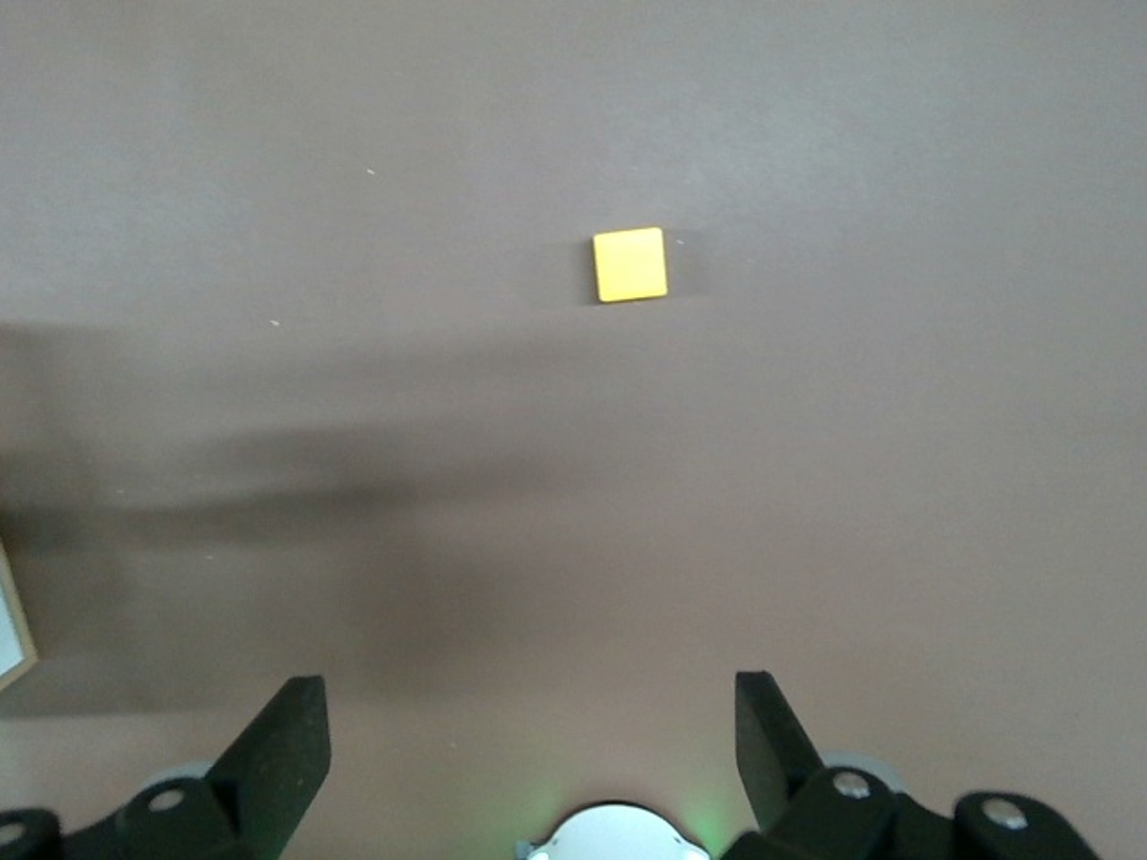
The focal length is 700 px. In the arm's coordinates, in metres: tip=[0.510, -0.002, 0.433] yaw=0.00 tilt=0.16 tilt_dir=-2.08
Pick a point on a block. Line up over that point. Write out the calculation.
Block: at (629, 264)
Spot straight below the gripper: (599, 372)
Gap right in the image ≈ 0.025 m
Gap up in the image ≈ 0.090 m
Image right, in the arm's axes = (cos(yaw), sin(yaw)) = (cos(0.00), sin(0.00)) = (1.000, 0.000)
Image up, in the arm's axes = (-sin(yaw), cos(yaw)) = (0.000, 1.000)
Move = gap right × image right + gap up × image up = 0.025 × (1.000, 0.000) + 0.090 × (0.000, 1.000) = (0.025, 0.090) m
New position = tip + move = (0.510, -0.002) + (0.025, 0.090) = (0.535, 0.088) m
Distance to move = √(0.025² + 0.090²) = 0.093 m
Already lined up (within 0.02 m)? 0.093 ≥ 0.02, so no
